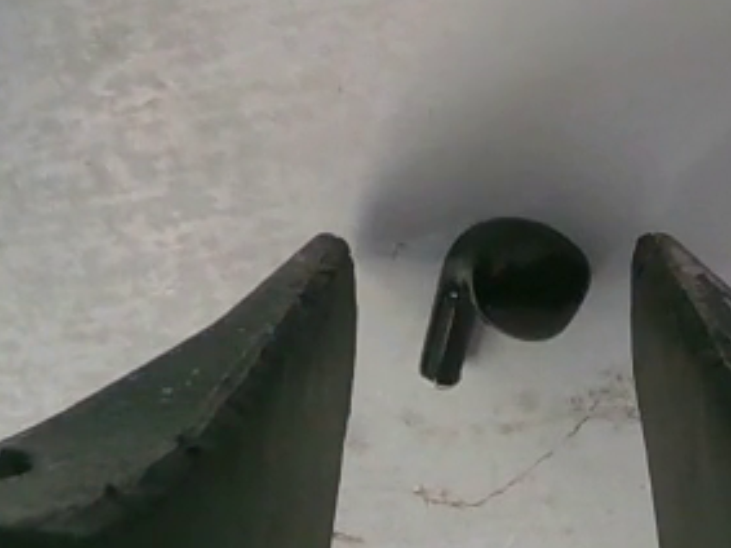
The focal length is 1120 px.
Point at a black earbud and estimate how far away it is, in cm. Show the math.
Pixel: (517, 267)
Opposite edges: (429, 321), (580, 249)
Span in the image = √((580 - 429)² + (321 - 249)²) = 167 px
Physical span ≈ 2.3 cm
Depth = focal length × physical span / span in the image = 1120 × 2.3 / 167 = 15.4 cm
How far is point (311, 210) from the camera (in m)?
0.15
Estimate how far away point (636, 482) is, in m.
0.17
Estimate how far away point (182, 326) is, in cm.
16.5
